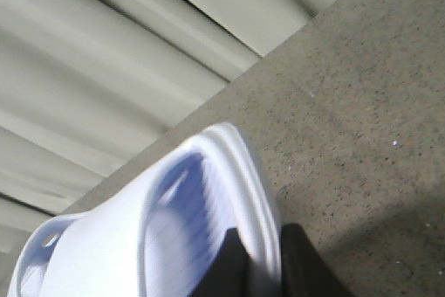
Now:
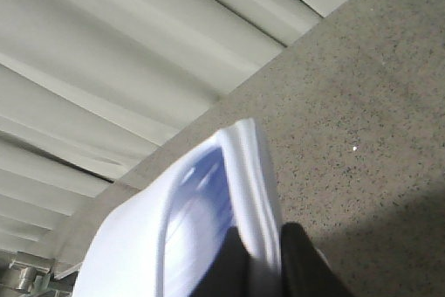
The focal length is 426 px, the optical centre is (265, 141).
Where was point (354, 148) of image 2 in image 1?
[289, 167]
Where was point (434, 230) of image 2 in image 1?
[354, 231]
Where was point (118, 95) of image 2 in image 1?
[65, 127]
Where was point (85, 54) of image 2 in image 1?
[34, 87]
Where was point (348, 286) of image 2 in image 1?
hidden
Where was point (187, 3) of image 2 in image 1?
[137, 40]
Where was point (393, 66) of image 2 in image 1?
[320, 98]
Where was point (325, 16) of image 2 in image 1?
[263, 56]
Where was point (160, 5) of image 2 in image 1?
[110, 42]
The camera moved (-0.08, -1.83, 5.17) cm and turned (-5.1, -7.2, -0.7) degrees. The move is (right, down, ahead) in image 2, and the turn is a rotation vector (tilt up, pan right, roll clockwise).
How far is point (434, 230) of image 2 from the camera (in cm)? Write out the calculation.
Same point in image 1: (354, 231)
Lens distortion: small
Corrected for the turn = (354, 231) rotated by (5.1, 7.2, 0.7) degrees = (409, 196)
Parallax in y = 196 − 230 = -34 px
Pixels from centre = 196 − 141 = 55 px
Depth = (focal length × move down − pixels from centre × move ahead) / parallax = (426 × (-1.83) − 55 × 5.17) / (-34) = (-779.58 − 284.35) / (-34) = -1063.93 / (-34) = 31.3 cm
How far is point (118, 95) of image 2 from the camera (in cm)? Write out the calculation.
Same point in image 1: (65, 127)
Lens distortion: small
Corrected for the turn = (65, 127) rotated by (5.1, 7.2, 0.7) degrees = (126, 88)
Parallax in x = 126 − 118 = 8 px, too small to triangulate
Depth by eye ≈ 72.3 cm
